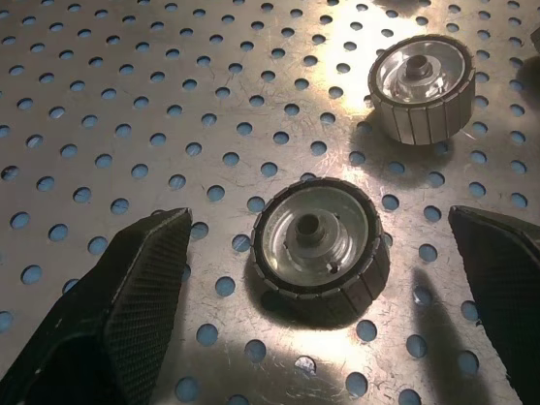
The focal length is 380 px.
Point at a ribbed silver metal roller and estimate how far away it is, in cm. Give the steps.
Pixel: (422, 79)
Edges: (369, 89), (474, 89)
Size in the image = 474 - 369 = 105 px
Physical size ≈ 3.4 cm
Depth = focal length · physical size / size in the image = 380 · 3.4 / 105 = 12.3 cm
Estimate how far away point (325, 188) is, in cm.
11.5
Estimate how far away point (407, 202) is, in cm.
13.4
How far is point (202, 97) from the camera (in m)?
0.158
